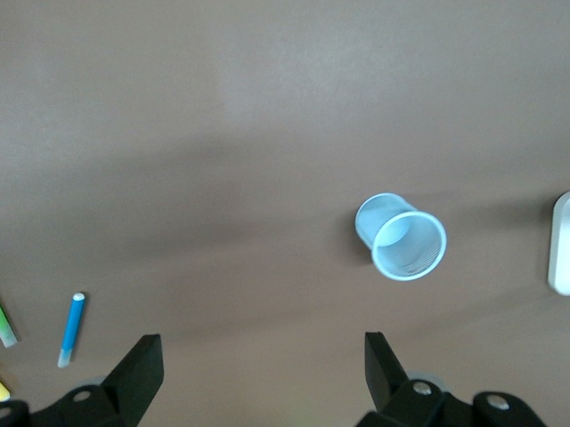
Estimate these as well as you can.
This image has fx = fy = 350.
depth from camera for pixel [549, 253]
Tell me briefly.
The depth of pixel [549, 253] is 0.53 m.

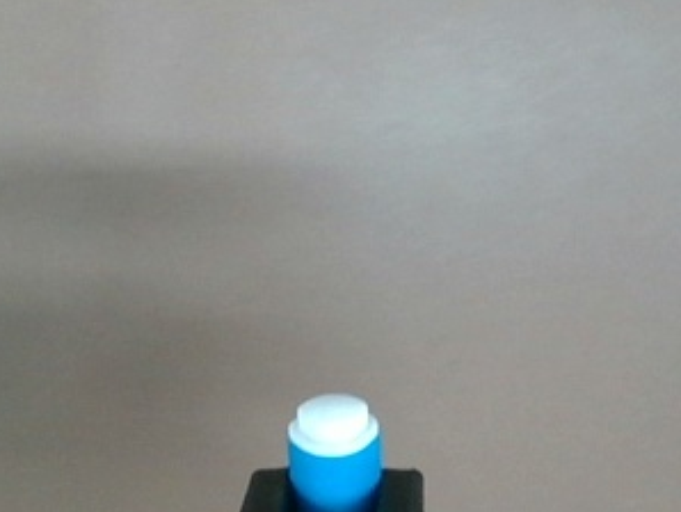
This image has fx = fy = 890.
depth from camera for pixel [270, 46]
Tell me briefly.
The depth of pixel [270, 46] is 0.39 m.

